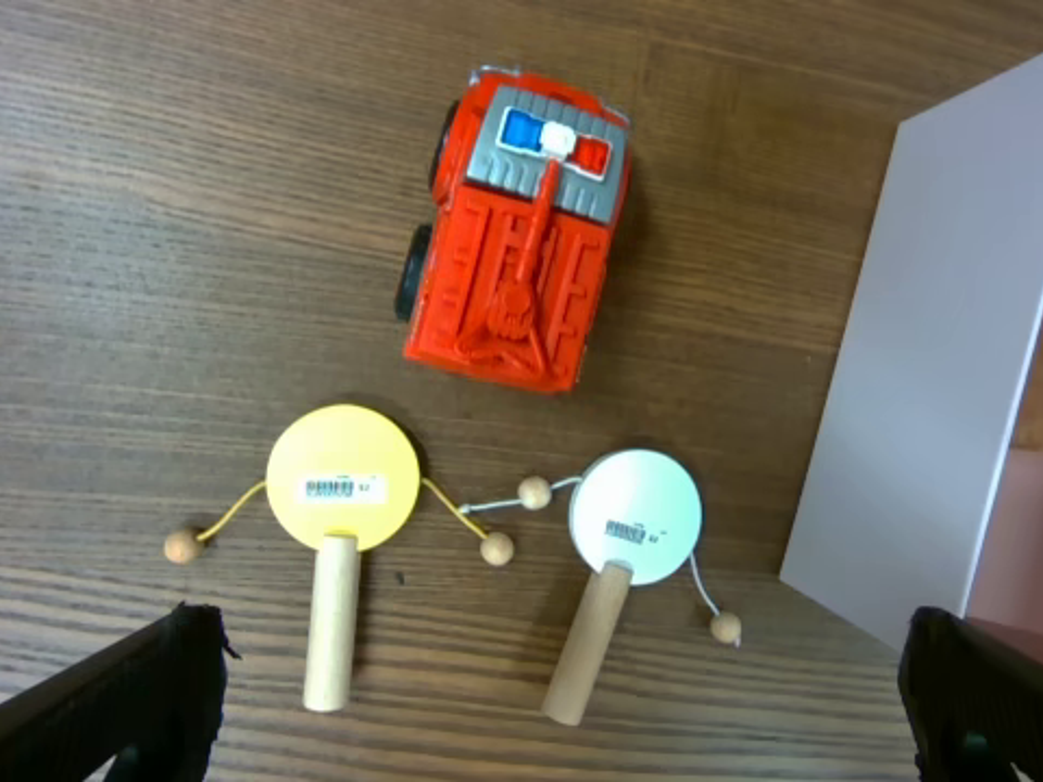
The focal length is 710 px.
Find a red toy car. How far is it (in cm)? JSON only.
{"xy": [496, 300], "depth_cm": 18.1}
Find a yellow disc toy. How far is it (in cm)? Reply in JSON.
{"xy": [342, 481], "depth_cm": 23.7}
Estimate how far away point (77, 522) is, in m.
0.230
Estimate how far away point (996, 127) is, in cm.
22.6
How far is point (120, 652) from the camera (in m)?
0.077
